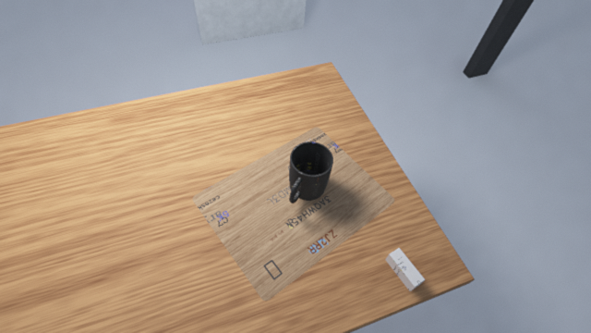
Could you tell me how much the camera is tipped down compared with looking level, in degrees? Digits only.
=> 54
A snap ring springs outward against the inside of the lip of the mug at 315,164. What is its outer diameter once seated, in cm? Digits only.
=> 8.1
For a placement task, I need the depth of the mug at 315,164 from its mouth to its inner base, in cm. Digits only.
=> 9.4
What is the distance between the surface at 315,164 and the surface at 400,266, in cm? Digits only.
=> 27.5
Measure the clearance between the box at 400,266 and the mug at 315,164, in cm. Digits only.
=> 18.3
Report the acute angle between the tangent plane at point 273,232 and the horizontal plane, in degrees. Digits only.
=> 0
